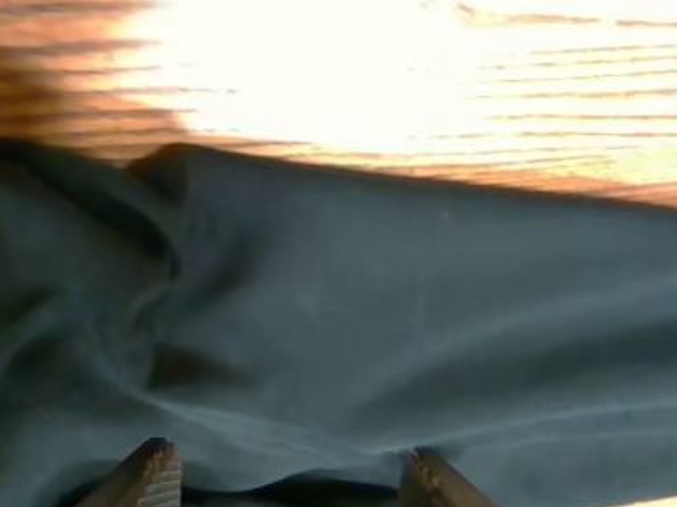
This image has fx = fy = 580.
> How far forward of the tool tip is the dark fabric @ (13, 308), along the tool axis?
[A] 8cm
[B] 4cm
A
> Where does the dark fabric @ (13, 308) sit, left or right, with respect to the gripper?
[A] right
[B] left
B
